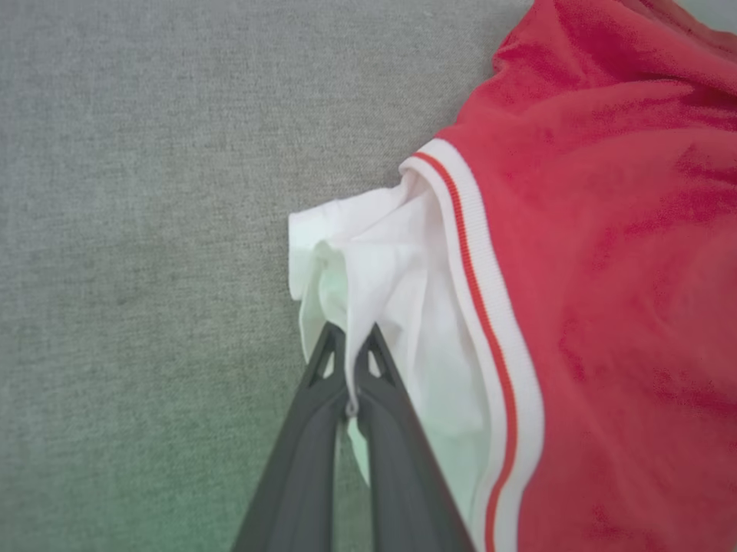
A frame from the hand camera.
- what depth is the spot at (701, 420) at
Give it in inches. Answer in JSON.
- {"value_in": 5.7}
- How far off is the spot at (692, 230) from whoever took this picture? Give it in inches. Answer in JSON.
- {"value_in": 6.6}
- How far does the spot at (232, 433) lie from the point of view of this shot? Give it in inches. Answer in JSON.
- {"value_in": 4.4}
- Estimate how far from the lens the spot at (150, 372) is. Give it in inches. Answer in JSON.
- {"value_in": 4.4}
- If I drew a straight line from the spot at (232, 433) to the spot at (140, 226), how long would it be? Give it in inches. Answer in JSON.
- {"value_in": 2.9}
- From the camera, how far is the spot at (140, 226)? Give it in inches. Answer in JSON.
- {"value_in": 4.8}
- Looking at this photo, what's the depth of the spot at (139, 307)? Give it in inches. Answer in JSON.
- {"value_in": 4.5}
